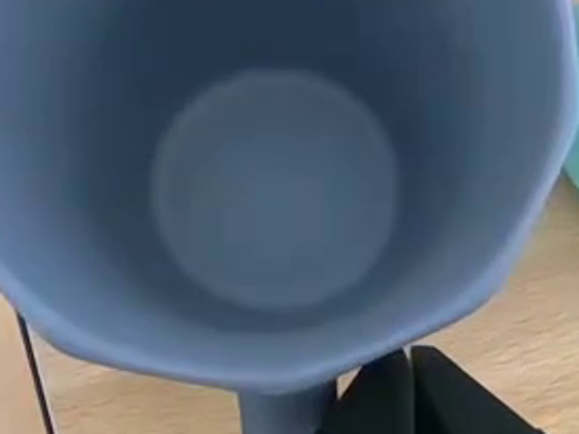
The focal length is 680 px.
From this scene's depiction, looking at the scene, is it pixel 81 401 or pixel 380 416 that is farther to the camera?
pixel 81 401

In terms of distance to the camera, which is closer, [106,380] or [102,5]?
[102,5]

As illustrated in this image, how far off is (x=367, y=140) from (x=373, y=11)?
0.109 feet

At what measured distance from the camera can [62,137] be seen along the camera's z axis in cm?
12.2

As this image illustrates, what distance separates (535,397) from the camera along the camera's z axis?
0.644 feet

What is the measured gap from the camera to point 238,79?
0.158 metres

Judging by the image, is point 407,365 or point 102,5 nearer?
point 407,365

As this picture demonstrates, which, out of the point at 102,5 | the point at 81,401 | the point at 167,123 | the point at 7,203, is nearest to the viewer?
the point at 7,203

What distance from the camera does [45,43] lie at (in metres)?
0.113

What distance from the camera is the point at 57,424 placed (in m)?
0.182

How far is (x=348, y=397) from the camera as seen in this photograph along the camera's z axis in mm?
84

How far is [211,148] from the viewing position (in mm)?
157

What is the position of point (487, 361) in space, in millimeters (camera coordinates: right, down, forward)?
(59, 43, 197)

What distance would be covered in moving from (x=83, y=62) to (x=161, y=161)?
0.036 meters

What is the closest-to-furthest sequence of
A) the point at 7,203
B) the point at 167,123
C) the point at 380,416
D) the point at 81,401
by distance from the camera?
1. the point at 380,416
2. the point at 7,203
3. the point at 167,123
4. the point at 81,401

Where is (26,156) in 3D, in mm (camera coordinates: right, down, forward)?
(-40, -9, 110)

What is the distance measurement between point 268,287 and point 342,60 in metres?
0.052

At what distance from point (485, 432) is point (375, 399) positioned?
0.58 inches

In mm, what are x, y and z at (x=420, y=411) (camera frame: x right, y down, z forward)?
(16, 24, 82)

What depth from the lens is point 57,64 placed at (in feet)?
0.385

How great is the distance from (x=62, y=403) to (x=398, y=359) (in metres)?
0.119

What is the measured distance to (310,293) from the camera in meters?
0.151
